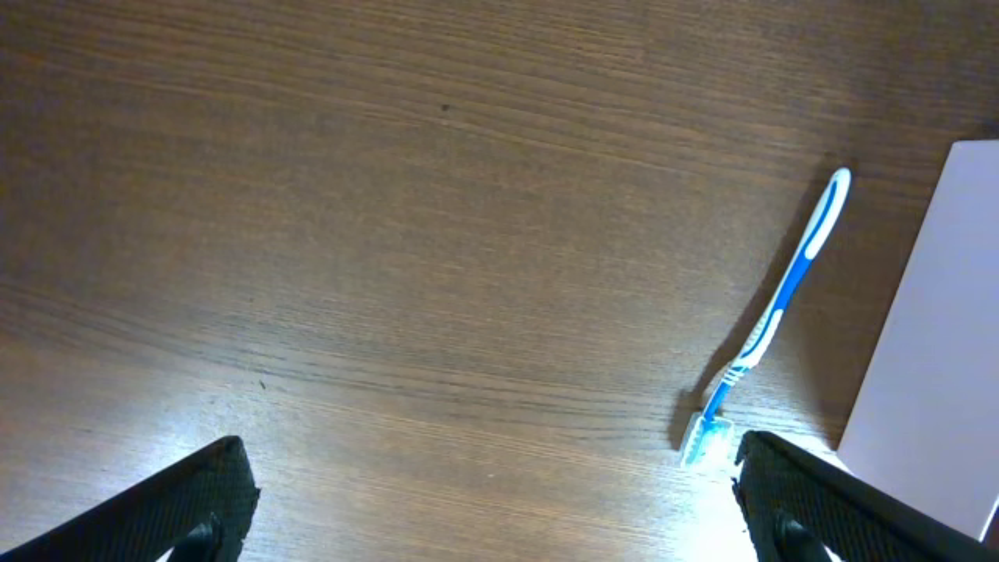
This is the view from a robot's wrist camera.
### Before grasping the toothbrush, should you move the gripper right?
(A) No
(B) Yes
B

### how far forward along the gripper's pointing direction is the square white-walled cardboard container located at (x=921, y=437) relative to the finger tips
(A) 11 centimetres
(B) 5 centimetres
A

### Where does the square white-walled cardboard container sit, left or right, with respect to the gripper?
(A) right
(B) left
A

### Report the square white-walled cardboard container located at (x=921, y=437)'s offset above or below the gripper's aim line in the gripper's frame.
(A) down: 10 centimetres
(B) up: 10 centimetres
A

